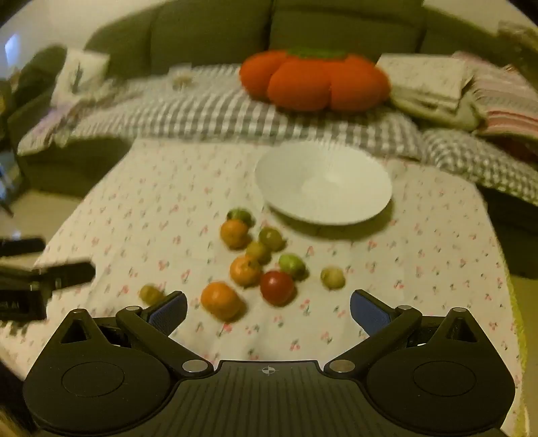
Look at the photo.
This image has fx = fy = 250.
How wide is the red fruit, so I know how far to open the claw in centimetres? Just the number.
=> 3.8
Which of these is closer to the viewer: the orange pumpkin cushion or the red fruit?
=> red fruit
